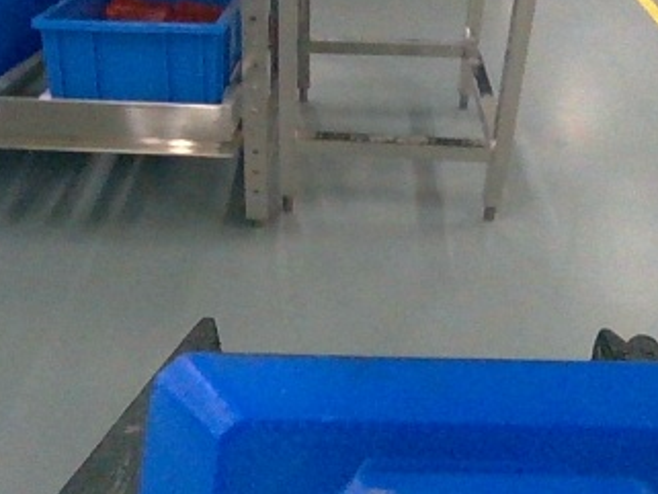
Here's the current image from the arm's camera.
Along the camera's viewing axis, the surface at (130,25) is 1.5 metres out.
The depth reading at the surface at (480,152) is 1.8 metres.
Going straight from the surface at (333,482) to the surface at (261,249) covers 1.8 metres.
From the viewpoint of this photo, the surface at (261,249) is 1.8 metres away.
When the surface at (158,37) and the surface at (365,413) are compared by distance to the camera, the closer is the surface at (365,413).
